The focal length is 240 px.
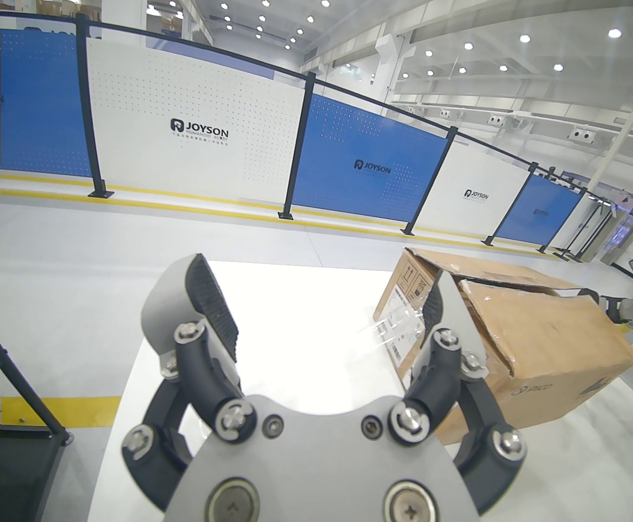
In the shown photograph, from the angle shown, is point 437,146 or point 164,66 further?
point 437,146

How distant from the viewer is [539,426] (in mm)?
344

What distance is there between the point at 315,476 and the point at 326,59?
784.7 centimetres

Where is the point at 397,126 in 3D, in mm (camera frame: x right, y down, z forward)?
(686, -1225, 2103)

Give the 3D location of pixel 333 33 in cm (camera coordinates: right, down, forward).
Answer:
(28.1, -571.5, 561.7)

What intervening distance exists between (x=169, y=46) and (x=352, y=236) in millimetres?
1997

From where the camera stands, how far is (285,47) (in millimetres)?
5733

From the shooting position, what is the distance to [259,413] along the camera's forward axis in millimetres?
62

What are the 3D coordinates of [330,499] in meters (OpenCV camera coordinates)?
(0.002, 0.052, 0.049)

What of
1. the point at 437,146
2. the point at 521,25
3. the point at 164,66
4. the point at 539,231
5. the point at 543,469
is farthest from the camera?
the point at 521,25

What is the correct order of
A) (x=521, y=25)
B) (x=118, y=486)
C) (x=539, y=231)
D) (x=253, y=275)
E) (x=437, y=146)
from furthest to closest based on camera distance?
(x=521, y=25)
(x=539, y=231)
(x=437, y=146)
(x=253, y=275)
(x=118, y=486)

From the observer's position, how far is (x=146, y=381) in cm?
27.9

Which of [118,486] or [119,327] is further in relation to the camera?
[119,327]

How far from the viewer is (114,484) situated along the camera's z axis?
0.637 feet

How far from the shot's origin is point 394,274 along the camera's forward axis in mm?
423

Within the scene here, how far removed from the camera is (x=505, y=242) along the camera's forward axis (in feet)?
11.218

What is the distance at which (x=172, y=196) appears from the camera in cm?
196.0

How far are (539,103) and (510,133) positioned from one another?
949 millimetres

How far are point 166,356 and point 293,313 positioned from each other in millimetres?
363

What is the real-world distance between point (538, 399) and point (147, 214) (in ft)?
7.419

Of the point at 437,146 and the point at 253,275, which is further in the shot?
the point at 437,146

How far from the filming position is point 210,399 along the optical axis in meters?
0.066

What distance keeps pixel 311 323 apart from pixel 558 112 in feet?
26.746
